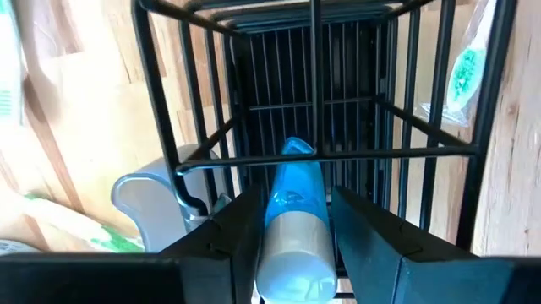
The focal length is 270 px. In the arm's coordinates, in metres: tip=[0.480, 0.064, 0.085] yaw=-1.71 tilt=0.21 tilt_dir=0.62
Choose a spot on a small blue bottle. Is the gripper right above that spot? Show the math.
Small blue bottle: pixel (291, 220)
Spot straight below the gripper: (297, 202)
Gap right in the picture ≈ 0.000 m
Gap up in the picture ≈ 0.006 m, ignoring height (the point only appears below the landing spot because of the viewpoint)
Picture right, in the arm's axes = (cos(yaw), sin(yaw)) = (cos(-1.71), sin(-1.71)) = (-0.139, -0.990)
Picture up, in the arm's axes = (-sin(yaw), cos(yaw)) = (0.990, -0.139)
Move = gap right · picture right + gap up · picture up = 0.000 · (-0.139, -0.990) + 0.006 · (0.990, -0.139) = (0.006, -0.001) m
Target = tip + move = (0.480, 0.064) + (0.006, -0.001) = (0.486, 0.063) m
Length of the move = √(0.006² + (-0.001)²) = 0.006 m
Lined up (within 0.02 m)? 0.006 < 0.02, so yes
